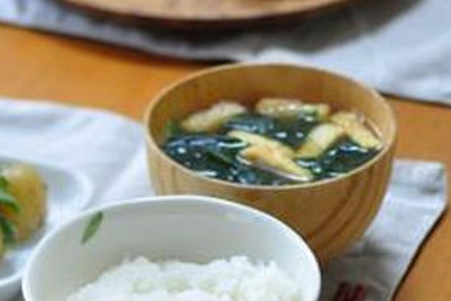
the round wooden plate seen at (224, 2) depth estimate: 1285 millimeters
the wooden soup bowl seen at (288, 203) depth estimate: 1052 millimeters
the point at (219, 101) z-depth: 1128 millimeters
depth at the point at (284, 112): 1121 millimeters
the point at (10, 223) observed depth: 1124 millimeters
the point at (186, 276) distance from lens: 1025 millimeters
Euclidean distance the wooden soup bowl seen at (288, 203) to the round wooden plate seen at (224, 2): 257 millimeters
